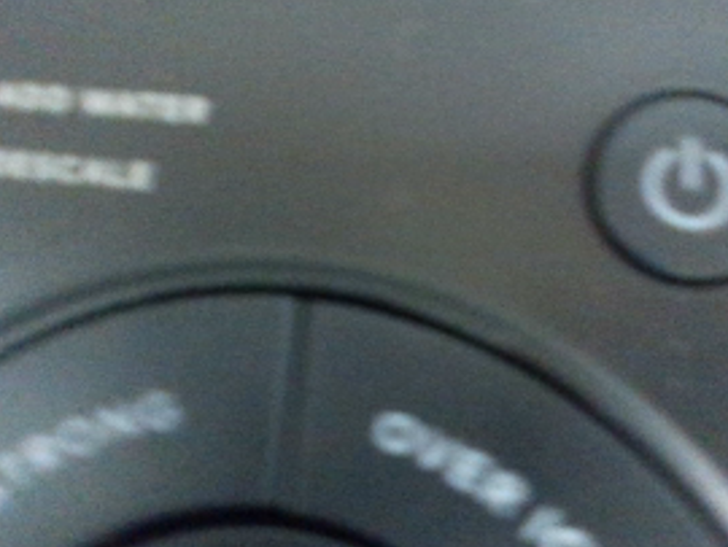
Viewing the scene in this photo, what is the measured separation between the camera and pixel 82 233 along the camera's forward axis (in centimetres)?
5.5

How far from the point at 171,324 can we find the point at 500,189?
0.023 metres

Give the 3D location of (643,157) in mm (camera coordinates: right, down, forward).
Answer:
(18, -7, 52)

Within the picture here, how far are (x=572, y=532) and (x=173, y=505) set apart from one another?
0.024 meters

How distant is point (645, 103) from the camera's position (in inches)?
2.06

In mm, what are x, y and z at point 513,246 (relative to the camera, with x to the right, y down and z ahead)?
(9, -2, 52)

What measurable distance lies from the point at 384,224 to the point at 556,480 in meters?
0.019

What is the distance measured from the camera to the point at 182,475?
0.051 meters

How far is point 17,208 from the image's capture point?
0.056 m

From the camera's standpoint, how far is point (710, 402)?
4.9 cm

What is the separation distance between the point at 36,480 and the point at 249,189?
2.2 centimetres

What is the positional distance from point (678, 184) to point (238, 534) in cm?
3.4

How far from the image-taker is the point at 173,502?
0.051 metres

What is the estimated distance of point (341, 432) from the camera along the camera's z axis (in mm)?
50

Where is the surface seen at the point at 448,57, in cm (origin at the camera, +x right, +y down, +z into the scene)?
(0.6, -1.4, 5.4)

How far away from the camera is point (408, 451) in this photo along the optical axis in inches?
1.95

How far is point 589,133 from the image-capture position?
5.2 cm

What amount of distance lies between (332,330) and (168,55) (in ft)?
0.073
